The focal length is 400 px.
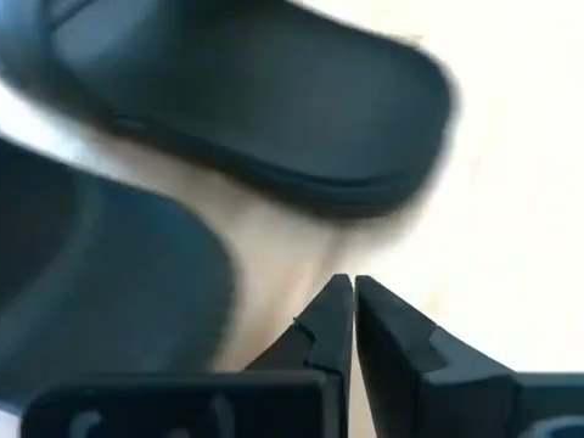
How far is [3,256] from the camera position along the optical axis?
0.148 metres

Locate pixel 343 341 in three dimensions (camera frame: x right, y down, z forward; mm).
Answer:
(9, 21, 67)

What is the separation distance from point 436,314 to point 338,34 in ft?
0.431

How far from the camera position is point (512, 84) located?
0.193m

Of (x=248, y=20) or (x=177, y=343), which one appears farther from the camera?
(x=248, y=20)

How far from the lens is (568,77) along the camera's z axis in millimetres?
190

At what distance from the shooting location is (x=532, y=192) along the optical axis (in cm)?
16.4

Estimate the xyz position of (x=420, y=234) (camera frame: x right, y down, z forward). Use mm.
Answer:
(56, 7, 169)

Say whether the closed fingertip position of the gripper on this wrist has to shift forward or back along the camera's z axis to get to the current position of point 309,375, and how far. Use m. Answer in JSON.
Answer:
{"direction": "back", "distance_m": 0.073}

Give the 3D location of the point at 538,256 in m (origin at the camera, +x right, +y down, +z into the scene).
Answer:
(0.103, 0.015, 0.158)

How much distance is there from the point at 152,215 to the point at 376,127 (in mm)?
95

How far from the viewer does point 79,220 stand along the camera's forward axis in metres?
0.153

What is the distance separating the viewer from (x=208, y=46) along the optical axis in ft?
0.613

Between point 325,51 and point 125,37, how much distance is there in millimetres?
96

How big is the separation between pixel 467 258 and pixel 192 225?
0.373 feet

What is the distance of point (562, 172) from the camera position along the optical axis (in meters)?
0.167

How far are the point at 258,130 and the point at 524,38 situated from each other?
16.0 cm

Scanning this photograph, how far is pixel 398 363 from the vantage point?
0.063 meters

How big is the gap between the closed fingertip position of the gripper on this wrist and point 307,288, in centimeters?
5.5

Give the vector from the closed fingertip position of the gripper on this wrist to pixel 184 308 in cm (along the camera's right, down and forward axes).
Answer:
(-5.4, 1.1, 3.0)

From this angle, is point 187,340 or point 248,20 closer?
point 187,340

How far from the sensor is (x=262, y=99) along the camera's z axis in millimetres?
172

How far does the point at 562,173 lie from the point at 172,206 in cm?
16.7

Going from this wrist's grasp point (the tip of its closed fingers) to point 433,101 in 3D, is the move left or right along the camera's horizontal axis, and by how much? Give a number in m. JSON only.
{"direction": "right", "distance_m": 0.043}
